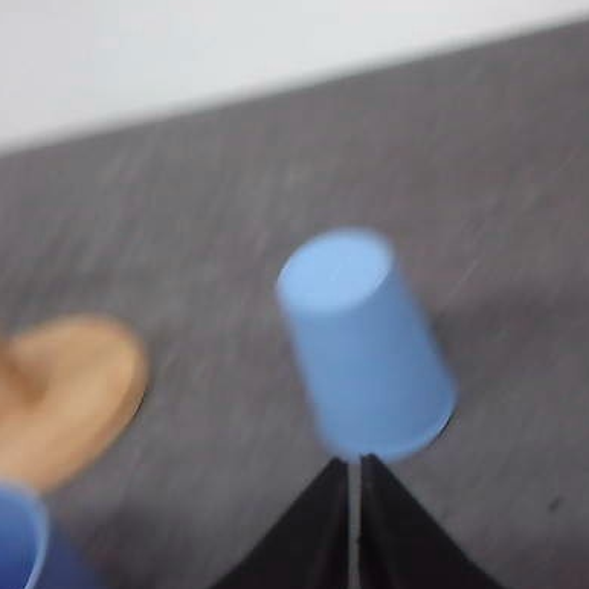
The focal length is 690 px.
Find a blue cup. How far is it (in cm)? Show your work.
Pixel: (380, 392)
Edge pixels: (312, 240), (407, 453)
Span in pixels = √((407 - 312)² + (453 - 240)²) = 233 px
True span ≈ 12.5 cm
Distance = focal length · true span / span in pixels = 690 · 12.5 / 233 = 37.0 cm
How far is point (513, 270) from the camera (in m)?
0.46
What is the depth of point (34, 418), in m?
0.45
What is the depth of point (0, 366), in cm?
43.1
